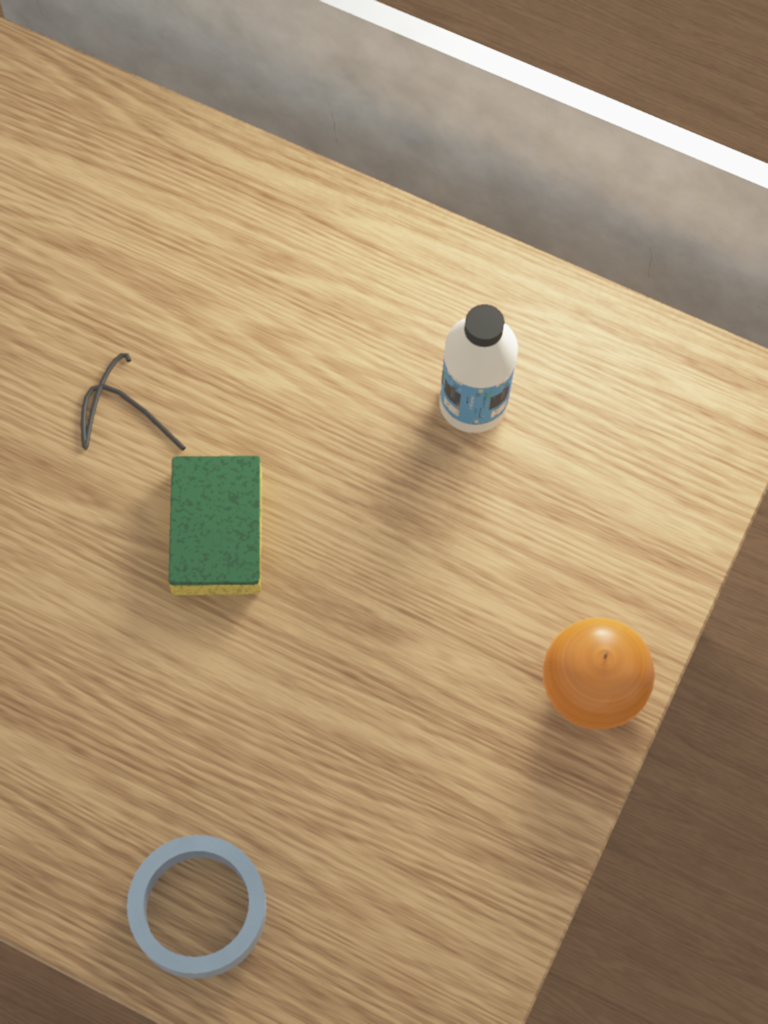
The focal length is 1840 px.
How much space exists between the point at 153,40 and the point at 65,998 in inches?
43.17

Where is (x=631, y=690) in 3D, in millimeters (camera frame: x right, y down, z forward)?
(181, 130, 1342)

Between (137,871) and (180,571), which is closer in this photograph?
(137,871)

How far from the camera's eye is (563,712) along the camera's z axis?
1.363 metres

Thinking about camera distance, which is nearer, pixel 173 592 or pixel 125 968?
pixel 125 968

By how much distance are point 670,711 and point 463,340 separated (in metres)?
0.991

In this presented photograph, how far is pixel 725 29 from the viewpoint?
2663 millimetres

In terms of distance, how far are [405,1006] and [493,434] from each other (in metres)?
0.460

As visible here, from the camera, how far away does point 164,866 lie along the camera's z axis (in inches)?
52.75

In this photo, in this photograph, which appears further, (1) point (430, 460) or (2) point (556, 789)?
(1) point (430, 460)

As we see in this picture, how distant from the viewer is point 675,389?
1513mm

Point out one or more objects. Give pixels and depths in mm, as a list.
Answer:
- bottle (478, 370): 1402 mm
- sponge (215, 525): 1429 mm

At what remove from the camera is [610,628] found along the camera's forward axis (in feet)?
4.452

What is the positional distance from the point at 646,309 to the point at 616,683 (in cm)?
36.2

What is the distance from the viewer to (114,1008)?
2115 mm

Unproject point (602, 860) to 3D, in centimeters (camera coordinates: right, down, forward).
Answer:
(26.1, 41.6, 219.1)

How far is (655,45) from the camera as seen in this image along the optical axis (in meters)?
2.650

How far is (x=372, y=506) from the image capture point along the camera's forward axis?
1468mm
